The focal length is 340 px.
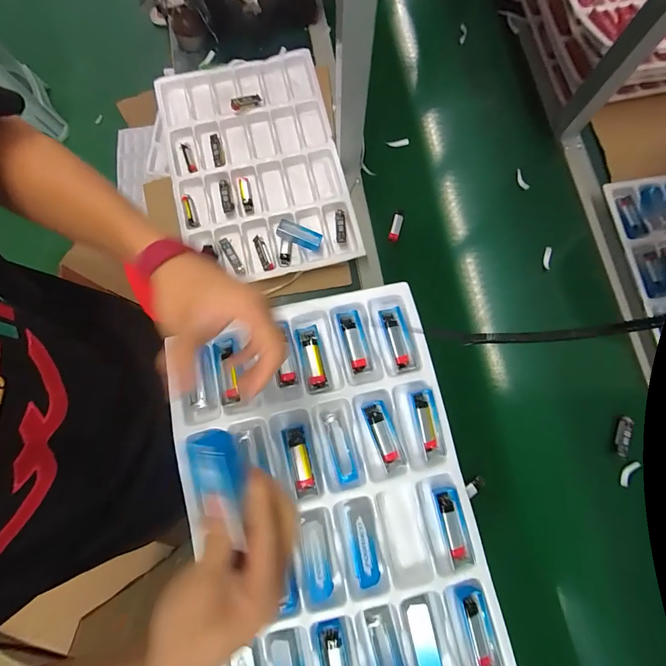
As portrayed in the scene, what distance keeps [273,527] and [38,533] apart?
8.29 inches

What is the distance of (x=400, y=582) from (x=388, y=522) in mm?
60

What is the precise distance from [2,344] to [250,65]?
709 millimetres

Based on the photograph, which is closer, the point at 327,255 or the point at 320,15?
the point at 327,255

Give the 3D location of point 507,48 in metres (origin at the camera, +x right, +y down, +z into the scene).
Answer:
(0.414, -0.676, 0.809)

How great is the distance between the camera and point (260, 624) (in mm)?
205

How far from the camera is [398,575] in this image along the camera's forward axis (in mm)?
385

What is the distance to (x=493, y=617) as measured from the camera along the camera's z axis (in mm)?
361

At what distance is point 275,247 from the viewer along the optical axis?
614 millimetres

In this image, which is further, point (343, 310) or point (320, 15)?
point (320, 15)

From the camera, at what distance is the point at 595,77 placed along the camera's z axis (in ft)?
1.92

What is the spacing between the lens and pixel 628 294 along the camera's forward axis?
0.60 meters

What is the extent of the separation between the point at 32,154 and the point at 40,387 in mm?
186

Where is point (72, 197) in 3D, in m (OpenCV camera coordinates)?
(-0.211, -0.110, 0.276)

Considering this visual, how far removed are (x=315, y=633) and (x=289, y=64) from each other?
916mm

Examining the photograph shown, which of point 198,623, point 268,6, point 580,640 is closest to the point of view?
point 198,623

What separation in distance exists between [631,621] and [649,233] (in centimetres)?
68.4

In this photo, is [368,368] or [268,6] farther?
[268,6]

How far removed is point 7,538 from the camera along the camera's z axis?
246 millimetres

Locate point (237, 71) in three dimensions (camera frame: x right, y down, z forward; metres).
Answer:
(-0.192, -0.527, 0.687)

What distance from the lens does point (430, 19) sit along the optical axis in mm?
841

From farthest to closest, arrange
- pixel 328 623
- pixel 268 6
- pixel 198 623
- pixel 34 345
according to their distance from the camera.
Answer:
pixel 268 6 → pixel 328 623 → pixel 34 345 → pixel 198 623

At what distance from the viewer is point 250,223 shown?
614 mm
